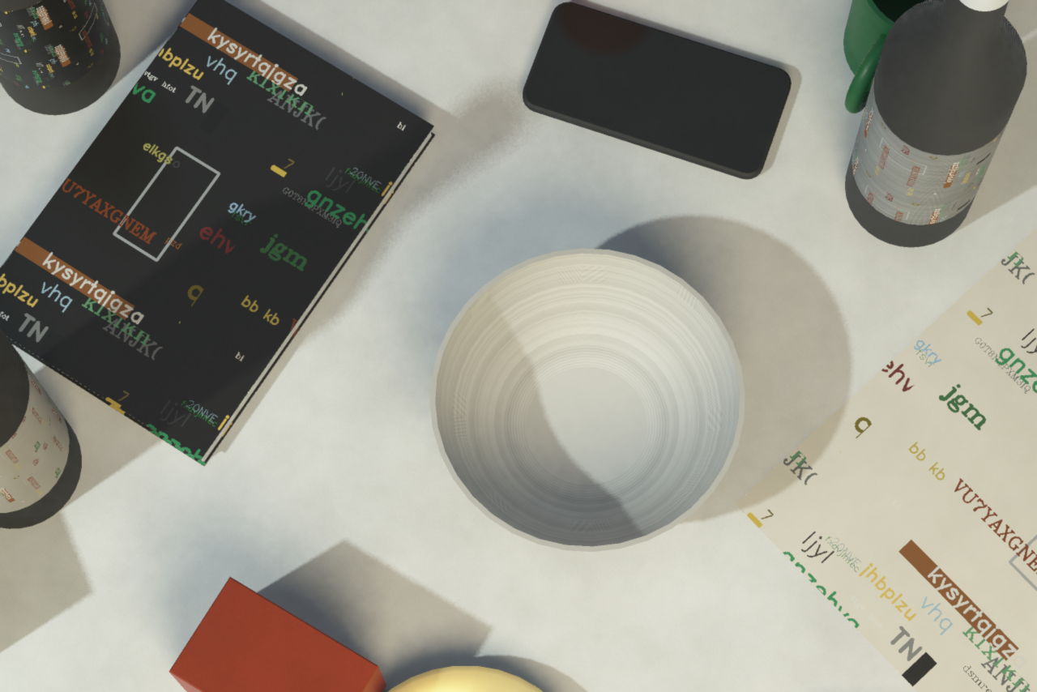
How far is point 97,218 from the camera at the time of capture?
1504mm

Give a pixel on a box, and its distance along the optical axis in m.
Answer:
(267, 651), 1.376 m

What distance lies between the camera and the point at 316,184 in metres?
1.508

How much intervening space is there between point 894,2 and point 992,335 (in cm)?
21.5

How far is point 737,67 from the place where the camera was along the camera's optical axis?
1.532 meters

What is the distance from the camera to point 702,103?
1525mm

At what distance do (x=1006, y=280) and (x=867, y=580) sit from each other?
7.84 inches

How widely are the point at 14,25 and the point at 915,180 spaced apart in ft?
1.655

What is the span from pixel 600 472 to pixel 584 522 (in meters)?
0.036

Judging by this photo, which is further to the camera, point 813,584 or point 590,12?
point 590,12

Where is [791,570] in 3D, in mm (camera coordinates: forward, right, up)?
(1450, 155, -128)

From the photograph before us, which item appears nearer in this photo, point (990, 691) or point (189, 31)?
point (990, 691)

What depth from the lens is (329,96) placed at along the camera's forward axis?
1.524 m

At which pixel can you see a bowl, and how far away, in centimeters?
[587,399], 147.8 centimeters

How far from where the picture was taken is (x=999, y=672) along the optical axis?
1.431 meters

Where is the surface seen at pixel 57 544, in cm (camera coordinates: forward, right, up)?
(146.3, -26.4, -11.3)

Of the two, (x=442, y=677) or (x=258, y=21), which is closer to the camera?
(x=442, y=677)

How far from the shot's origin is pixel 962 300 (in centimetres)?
149.5

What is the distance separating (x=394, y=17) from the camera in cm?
155.4
